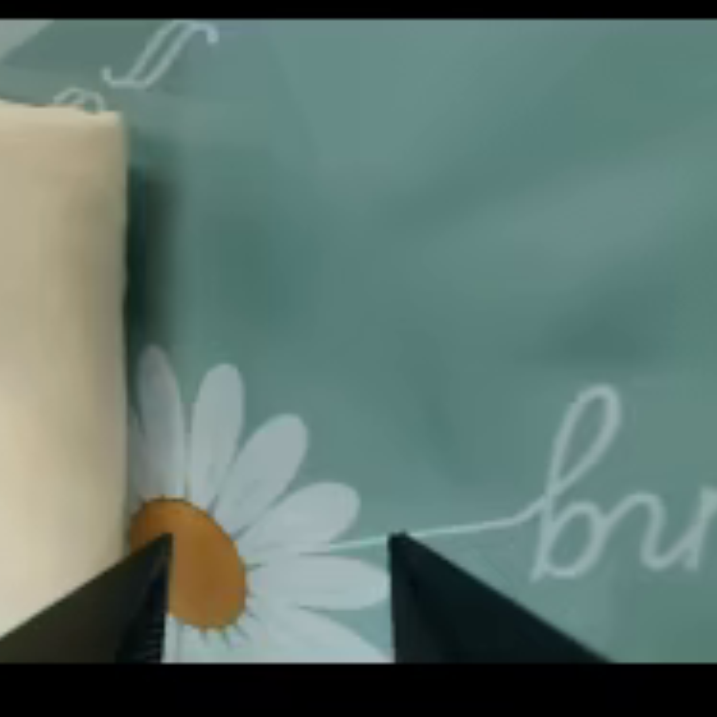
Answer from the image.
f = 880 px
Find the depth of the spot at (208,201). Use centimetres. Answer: The depth is 20.3 cm.
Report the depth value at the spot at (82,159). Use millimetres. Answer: It's roughly 199 mm from the lens.
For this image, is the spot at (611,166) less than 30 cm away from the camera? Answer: yes
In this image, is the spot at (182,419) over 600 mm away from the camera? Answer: no
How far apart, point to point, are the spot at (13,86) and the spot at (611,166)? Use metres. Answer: About 0.150 m apart.
